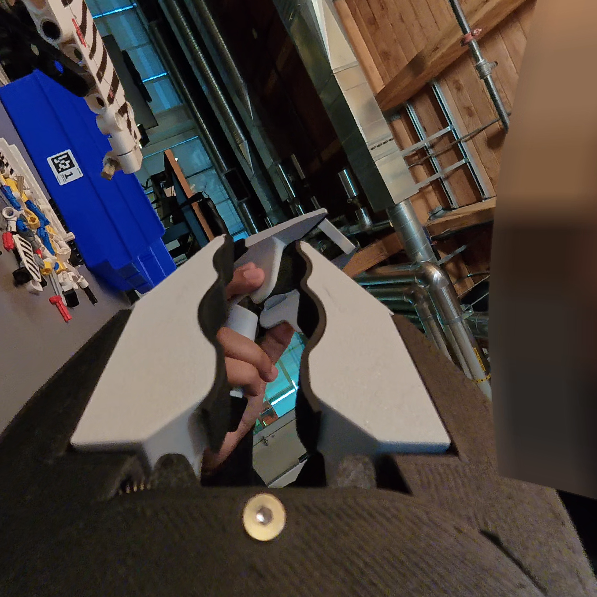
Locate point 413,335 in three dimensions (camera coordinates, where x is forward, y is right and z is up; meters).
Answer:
(0.091, 0.028, -0.009)

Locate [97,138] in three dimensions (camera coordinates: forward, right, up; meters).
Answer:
(0.419, -0.257, 0.205)

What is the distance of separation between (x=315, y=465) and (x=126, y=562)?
32.7cm

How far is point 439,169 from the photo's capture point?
132.12 inches

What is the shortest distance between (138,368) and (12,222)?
0.724 feet

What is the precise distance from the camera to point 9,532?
5.1cm

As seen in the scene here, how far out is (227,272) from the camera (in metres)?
0.109

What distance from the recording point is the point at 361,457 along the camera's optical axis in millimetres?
67

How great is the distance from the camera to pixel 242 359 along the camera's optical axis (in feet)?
0.816

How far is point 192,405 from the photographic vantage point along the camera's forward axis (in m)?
0.069

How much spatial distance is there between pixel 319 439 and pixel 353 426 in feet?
0.037

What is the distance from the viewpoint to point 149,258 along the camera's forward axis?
60.9 cm

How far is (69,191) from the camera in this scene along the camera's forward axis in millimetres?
410

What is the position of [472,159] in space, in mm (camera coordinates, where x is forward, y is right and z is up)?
(3025, 1444, 1177)

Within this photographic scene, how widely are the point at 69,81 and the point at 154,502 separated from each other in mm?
137

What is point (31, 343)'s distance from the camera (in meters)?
0.178
